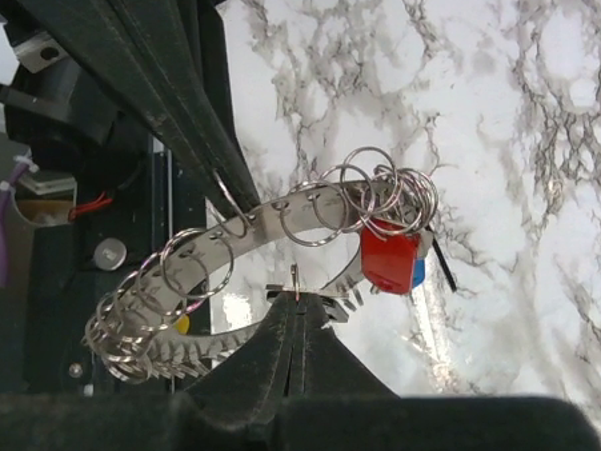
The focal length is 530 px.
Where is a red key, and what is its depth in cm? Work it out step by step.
Position in the image: (387, 259)
Edges: (361, 257), (414, 265)
Apparent span = √((414 − 361)² + (265 − 257)²) = 54 px
True span ≈ 1.8 cm
Distance = focal length × true span ÷ apparent span = 530 × 1.8 ÷ 54 = 17.7 cm
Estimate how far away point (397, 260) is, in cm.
17.4
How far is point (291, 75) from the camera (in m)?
0.51
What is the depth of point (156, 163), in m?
0.49
